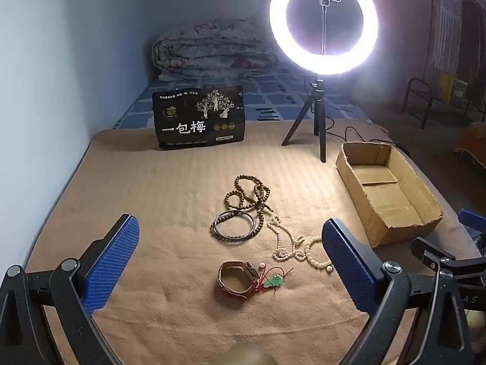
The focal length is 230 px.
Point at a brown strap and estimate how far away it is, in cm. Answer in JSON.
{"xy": [234, 278], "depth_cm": 29.8}
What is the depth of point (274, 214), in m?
0.40
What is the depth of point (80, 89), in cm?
53.6
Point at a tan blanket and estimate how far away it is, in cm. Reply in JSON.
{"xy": [190, 307], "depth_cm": 25.9}
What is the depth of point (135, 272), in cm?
29.9
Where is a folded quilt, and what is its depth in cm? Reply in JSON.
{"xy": [212, 47], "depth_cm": 111.9}
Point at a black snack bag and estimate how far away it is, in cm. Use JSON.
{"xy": [198, 117], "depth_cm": 57.0}
